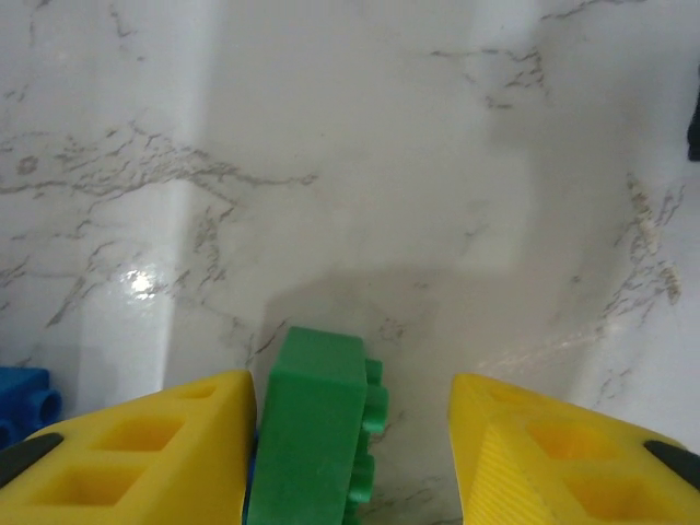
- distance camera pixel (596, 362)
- around 114 mm
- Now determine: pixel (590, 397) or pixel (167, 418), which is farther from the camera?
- pixel (590, 397)
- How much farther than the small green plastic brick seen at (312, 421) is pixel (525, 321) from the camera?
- around 33 mm
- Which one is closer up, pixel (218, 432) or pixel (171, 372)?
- pixel (218, 432)
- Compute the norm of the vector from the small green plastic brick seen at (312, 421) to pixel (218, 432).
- around 17 mm
